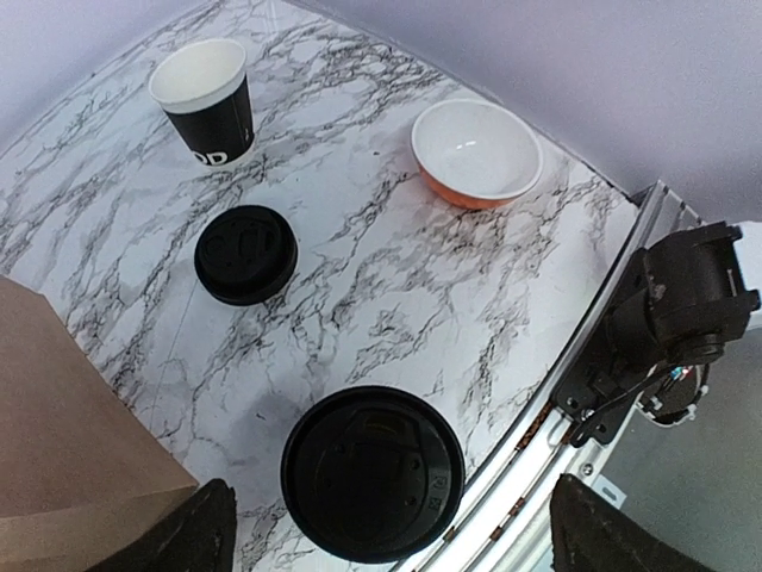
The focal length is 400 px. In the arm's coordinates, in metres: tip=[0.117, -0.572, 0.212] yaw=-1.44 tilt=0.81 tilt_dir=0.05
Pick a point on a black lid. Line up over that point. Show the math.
Black lid: pixel (374, 471)
Spot straight below the gripper: (378, 479)
Gap right in the image: about -0.002 m
Gap up in the image: about 0.004 m
Image right, in the arm's axes = (cos(yaw), sin(yaw)) = (cos(-1.44), sin(-1.44)) = (0.130, -0.991)
Image up, in the arm's axes = (-sin(yaw), cos(yaw)) = (0.991, 0.130)
Move = gap right * image right + gap up * image up = -0.002 * (0.130, -0.991) + 0.004 * (0.991, 0.130) = (0.004, 0.003) m
New position = tip + move = (0.117, -0.572) + (0.004, 0.003) = (0.121, -0.569) m
Length of the move = sqrt(0.004^2 + 0.003^2) = 0.005 m
Lined up before moving (within 0.02 m)? 0.005 < 0.02, so yes
